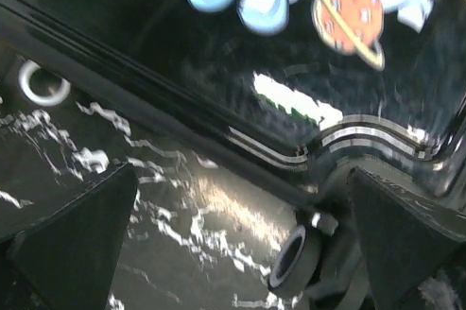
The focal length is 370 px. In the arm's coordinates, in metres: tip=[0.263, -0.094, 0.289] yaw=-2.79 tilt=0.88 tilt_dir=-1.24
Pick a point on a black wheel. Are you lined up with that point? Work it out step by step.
Black wheel: at (295, 265)
Where the gripper would land if lowered vertically: (237, 163)
Error right in the image ≈ 0.037 m
Error up in the image ≈ -0.064 m
Image right, in the arm's axes = (cos(yaw), sin(yaw)) = (cos(-2.79), sin(-2.79)) = (-0.939, -0.344)
Image up, in the arm's axes = (-sin(yaw), cos(yaw)) = (0.344, -0.939)
Move = error right × image right + error up × image up = 0.037 × (-0.939, -0.344) + (-0.064) × (0.344, -0.939) = (-0.057, 0.047) m
Target = tip + move = (0.263, -0.094) + (-0.057, 0.047) = (0.206, -0.047) m
Distance to move = √((-0.057)² + 0.047²) = 0.074 m
Lined up (within 0.02 m)? 0.074 ≥ 0.02, so no
